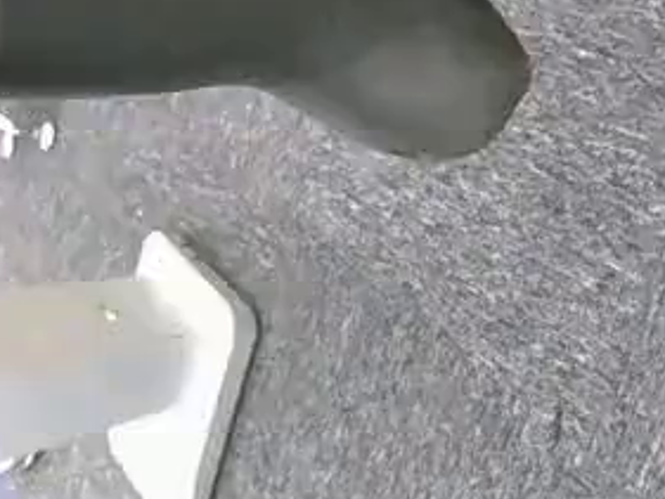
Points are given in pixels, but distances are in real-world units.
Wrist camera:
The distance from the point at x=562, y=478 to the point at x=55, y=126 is 1.181 m.
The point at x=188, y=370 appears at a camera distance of 1.285 m.
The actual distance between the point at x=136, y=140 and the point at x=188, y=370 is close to 0.375 m.
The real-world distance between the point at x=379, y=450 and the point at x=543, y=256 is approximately 0.282 m.
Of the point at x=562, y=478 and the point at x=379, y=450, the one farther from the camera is the point at x=379, y=450.
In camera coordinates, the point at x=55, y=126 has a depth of 1.742 m.
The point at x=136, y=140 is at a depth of 1.501 m.
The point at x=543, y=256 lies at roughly 0.835 m from the camera.
